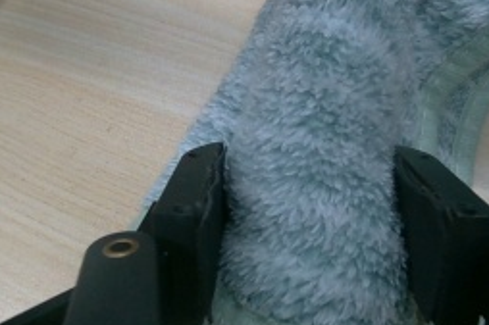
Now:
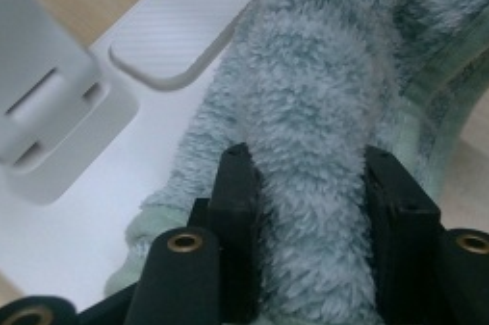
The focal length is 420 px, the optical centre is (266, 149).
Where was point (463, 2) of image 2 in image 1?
moved
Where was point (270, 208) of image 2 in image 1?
moved
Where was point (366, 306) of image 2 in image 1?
moved
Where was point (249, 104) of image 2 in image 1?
moved
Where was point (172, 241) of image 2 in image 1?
on the gripper
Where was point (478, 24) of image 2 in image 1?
moved
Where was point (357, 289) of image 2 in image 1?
moved
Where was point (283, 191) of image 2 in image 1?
moved
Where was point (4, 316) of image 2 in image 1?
on the gripper
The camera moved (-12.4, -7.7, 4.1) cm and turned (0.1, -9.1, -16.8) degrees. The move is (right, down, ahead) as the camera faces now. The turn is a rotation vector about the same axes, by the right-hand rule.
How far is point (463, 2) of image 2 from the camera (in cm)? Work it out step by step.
Match in image 1: it moved, so can't triangulate
Estimated depth ≈ 9.1 cm
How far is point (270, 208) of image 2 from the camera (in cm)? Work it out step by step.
Match in image 1: it moved, so can't triangulate
Estimated depth ≈ 8.1 cm
